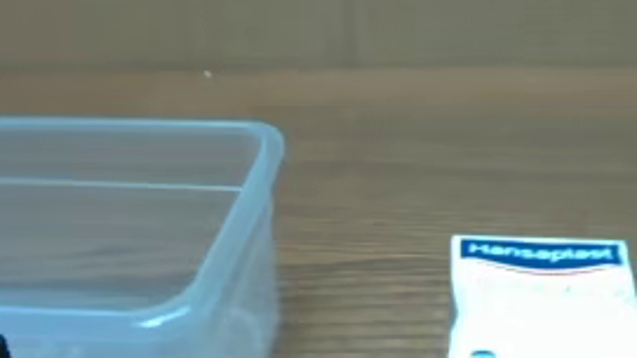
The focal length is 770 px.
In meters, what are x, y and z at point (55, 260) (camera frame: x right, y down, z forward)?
(-0.144, 0.043, 0.438)

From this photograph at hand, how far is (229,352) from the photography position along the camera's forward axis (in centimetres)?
29.5

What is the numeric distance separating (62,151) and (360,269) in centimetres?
16.3

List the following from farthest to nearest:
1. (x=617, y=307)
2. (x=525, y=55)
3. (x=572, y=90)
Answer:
1. (x=525, y=55)
2. (x=572, y=90)
3. (x=617, y=307)

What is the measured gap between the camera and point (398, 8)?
0.61 metres

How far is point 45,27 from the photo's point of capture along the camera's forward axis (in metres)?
0.68

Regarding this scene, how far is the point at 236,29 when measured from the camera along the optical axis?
64.4cm

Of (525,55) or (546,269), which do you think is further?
(525,55)

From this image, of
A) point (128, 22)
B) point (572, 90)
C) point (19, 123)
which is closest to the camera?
point (19, 123)

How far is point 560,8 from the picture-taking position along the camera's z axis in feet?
1.91

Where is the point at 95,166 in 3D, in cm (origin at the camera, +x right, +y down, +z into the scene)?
(-10.9, -0.7, 38.5)

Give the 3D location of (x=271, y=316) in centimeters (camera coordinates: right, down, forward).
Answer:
(-2.1, 6.2, 36.0)

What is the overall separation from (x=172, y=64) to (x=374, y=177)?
0.27 meters

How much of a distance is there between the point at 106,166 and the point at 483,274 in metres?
0.19

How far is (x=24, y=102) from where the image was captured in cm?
64.1

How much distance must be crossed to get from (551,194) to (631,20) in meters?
0.21

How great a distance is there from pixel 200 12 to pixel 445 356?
15.59 inches

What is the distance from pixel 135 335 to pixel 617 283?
19.9 cm

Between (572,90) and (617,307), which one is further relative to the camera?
(572,90)

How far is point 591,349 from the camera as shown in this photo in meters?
0.29

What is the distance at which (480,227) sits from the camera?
1.414 ft

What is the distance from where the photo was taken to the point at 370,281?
1.325ft

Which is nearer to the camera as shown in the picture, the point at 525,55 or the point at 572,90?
the point at 572,90
